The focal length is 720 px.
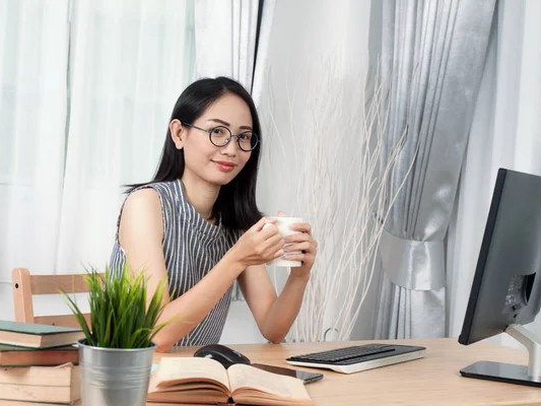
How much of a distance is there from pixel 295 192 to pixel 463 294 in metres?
0.81

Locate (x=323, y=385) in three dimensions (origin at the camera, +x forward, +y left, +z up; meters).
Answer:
(1.25, -0.09, -0.31)

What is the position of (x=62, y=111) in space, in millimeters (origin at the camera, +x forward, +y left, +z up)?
(2683, 772, 341)

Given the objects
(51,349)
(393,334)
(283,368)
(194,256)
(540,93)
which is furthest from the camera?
(393,334)

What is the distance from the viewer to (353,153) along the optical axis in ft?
10.1

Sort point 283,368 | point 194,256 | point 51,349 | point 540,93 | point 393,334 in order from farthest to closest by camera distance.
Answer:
point 393,334, point 540,93, point 194,256, point 283,368, point 51,349

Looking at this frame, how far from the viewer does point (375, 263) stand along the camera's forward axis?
3122 millimetres

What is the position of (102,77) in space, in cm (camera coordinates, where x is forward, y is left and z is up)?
(275, 64, 48)

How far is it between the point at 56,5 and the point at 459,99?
153 centimetres

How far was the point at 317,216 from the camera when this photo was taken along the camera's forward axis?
291cm

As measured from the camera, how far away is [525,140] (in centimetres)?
247

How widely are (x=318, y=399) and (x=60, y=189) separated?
1.82m

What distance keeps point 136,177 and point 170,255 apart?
1.04 m

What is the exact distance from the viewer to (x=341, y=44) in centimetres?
311

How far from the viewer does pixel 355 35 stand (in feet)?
10.2

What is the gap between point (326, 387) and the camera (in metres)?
1.23

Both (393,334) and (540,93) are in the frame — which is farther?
(393,334)

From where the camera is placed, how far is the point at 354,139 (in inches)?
122

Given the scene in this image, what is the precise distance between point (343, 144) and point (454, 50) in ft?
2.01

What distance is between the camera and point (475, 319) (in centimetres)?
136

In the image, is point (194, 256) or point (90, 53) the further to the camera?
point (90, 53)

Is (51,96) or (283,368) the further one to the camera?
(51,96)

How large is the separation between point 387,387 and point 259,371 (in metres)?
0.25
